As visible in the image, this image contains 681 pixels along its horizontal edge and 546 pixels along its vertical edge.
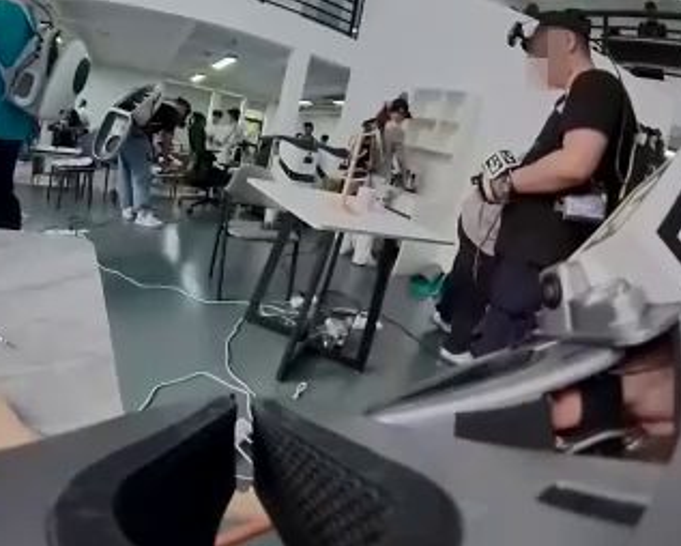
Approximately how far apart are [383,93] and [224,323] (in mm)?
3852

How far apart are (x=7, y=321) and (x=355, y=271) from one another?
2.968 metres

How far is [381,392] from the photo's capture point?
1627 millimetres

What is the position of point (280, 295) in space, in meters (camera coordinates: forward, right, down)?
(2.235, -0.410, 0.161)

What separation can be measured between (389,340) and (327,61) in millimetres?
4451

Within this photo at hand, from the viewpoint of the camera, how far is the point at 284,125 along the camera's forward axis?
4.511 m

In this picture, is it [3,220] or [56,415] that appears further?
[3,220]

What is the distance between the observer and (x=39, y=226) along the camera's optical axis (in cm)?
187.0

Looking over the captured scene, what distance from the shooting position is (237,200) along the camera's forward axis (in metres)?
1.884

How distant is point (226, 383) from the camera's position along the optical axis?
4.309 ft

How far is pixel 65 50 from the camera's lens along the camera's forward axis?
0.876 meters

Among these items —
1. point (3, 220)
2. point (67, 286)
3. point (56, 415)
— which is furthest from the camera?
point (3, 220)

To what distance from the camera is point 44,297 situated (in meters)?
0.267

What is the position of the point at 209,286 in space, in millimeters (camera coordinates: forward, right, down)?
(2002, -846, 104)

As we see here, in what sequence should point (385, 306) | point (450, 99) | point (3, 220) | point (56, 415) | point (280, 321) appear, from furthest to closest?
point (450, 99) → point (385, 306) → point (280, 321) → point (3, 220) → point (56, 415)

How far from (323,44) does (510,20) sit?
8.867 ft

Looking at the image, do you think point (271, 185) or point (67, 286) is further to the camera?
point (271, 185)

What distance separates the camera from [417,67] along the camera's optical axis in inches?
143.40

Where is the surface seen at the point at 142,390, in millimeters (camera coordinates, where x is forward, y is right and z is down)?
(1090, -746, 489)

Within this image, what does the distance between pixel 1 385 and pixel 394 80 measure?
472.1 centimetres

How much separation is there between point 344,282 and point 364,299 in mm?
291

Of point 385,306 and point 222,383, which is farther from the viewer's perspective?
point 385,306

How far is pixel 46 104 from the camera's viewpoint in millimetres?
911
